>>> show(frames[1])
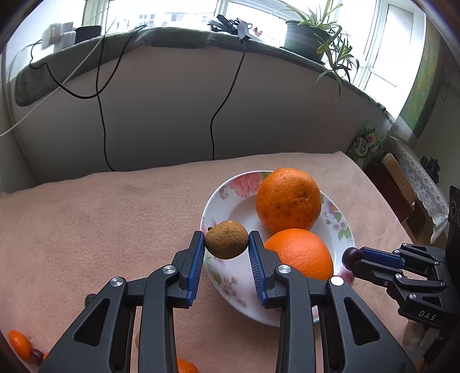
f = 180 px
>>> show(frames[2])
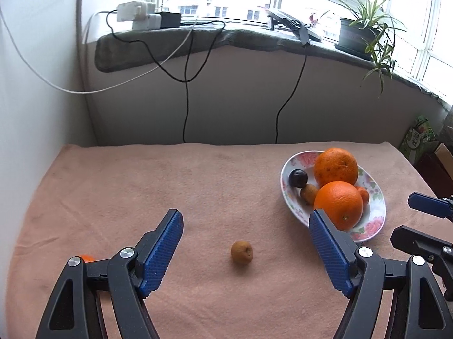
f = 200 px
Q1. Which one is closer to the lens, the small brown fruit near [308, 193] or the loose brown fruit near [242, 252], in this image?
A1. The loose brown fruit.

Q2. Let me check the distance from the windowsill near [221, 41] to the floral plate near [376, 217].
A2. 43.2 cm.

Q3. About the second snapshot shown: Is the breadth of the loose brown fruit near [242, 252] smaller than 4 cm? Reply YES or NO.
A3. YES.

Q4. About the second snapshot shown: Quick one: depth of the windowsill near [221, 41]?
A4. 36.6 cm.

